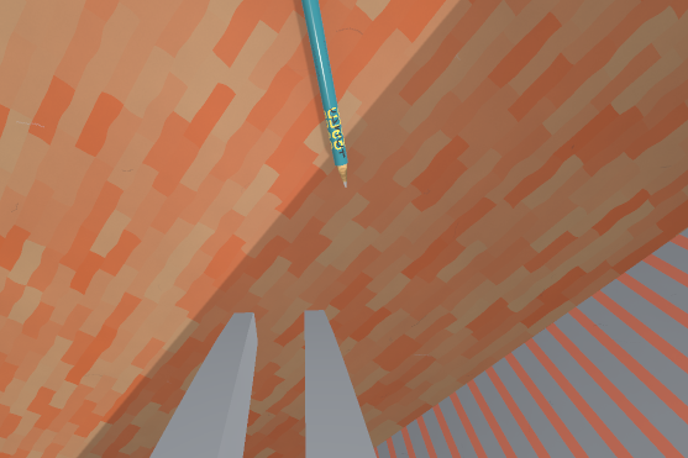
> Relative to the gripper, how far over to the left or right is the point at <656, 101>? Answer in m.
right 0.201 m
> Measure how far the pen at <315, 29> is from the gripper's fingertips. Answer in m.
0.126 m
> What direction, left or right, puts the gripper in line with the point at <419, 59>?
right
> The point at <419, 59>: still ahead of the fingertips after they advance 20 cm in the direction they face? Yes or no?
no
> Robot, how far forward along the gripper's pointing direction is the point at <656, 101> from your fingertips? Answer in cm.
9.9 cm
